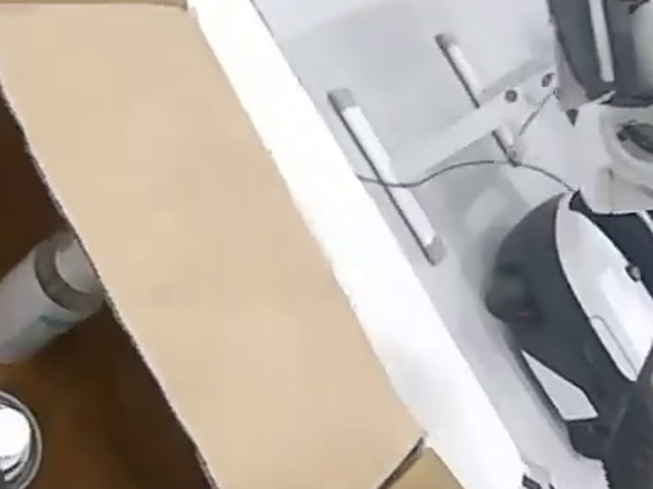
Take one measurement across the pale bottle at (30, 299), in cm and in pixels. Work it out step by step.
Actual size ≈ 3.8 cm
Opposite edges: (10, 269), (55, 336)
Size in the image = √((55 - 10)² + (336 - 269)²) = 81 px
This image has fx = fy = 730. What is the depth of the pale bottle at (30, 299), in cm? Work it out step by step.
Depth = focal length · actual size / size in the image = 730 · 3.8 / 81 = 34.2 cm
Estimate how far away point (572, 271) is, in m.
1.788
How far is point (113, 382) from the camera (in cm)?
40.7
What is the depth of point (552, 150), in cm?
263.6
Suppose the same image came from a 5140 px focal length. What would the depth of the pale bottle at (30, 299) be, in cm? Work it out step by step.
Depth = focal length · actual size / size in the image = 5140 · 3.8 / 81 = 241.1 cm
